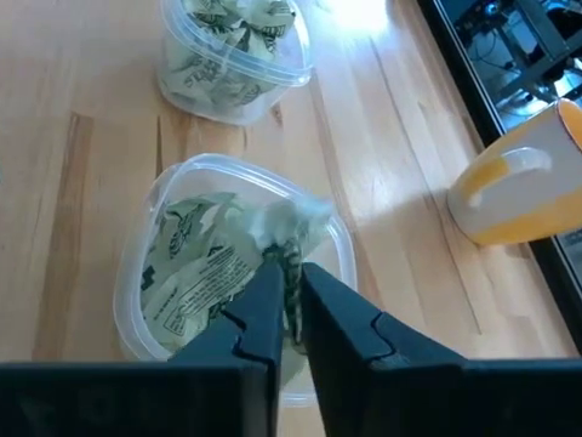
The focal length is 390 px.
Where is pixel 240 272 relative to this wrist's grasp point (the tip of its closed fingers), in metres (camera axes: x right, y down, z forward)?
(-0.019, 0.000, 0.021)

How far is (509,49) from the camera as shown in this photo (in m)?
3.213

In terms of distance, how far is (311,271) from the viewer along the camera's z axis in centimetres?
10.0

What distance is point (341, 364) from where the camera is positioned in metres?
0.072

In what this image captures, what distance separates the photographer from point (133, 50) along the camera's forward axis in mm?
231

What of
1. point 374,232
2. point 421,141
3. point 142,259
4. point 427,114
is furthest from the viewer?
point 427,114

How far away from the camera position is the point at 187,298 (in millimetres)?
132

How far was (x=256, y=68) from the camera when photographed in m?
0.200

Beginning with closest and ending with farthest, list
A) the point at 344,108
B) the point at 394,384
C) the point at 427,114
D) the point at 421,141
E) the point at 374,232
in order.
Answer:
1. the point at 394,384
2. the point at 374,232
3. the point at 344,108
4. the point at 421,141
5. the point at 427,114

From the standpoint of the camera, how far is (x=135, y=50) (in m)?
0.232

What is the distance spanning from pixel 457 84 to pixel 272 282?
0.481 meters

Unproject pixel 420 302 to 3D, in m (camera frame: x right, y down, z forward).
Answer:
(0.086, 0.056, 0.271)

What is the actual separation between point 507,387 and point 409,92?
41.2 centimetres

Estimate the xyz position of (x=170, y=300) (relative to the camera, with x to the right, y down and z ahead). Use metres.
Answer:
(-0.041, 0.028, 0.132)

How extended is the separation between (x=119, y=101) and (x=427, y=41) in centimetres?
42.8

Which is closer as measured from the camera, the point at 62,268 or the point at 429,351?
the point at 429,351

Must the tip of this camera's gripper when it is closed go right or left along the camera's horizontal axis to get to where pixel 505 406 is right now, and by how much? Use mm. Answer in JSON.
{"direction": "right", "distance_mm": 18}

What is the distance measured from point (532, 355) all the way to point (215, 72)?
0.309m

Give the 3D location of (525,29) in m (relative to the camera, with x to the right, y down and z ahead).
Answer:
(1.800, -1.452, 3.146)

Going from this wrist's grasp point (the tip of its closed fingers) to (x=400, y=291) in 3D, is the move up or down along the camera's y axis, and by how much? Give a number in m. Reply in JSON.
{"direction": "down", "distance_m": 0.030}

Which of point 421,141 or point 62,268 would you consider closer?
point 62,268

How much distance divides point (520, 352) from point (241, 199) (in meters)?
0.271

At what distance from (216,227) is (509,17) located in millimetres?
3799

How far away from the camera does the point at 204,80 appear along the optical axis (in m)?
0.204

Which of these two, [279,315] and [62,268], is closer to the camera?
[279,315]

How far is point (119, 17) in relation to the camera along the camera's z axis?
0.237m

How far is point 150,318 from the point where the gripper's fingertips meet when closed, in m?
0.057
